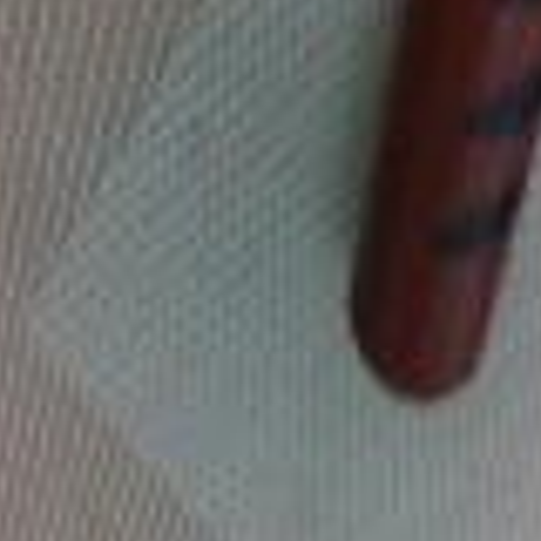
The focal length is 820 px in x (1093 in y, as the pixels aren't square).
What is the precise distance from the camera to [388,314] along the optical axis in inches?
4.90

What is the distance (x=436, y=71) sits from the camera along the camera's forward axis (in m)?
0.111

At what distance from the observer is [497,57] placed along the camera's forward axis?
4.23 inches

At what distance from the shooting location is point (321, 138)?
138 millimetres

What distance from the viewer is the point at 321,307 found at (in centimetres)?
15.0

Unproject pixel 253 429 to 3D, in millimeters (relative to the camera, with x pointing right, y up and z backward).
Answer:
(-3, -23, -160)

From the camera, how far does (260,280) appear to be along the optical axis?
0.149 meters

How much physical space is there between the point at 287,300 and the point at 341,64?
0.035 meters

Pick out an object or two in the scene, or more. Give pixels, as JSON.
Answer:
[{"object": "reddish rod", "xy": [476, 98]}]

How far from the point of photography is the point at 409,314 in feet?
0.402

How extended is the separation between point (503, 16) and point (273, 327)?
6.4 centimetres

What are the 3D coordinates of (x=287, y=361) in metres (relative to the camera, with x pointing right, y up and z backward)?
(0.003, -0.013, -0.154)

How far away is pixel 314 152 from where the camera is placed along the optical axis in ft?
0.457

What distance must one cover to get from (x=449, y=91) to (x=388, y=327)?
2.9 centimetres
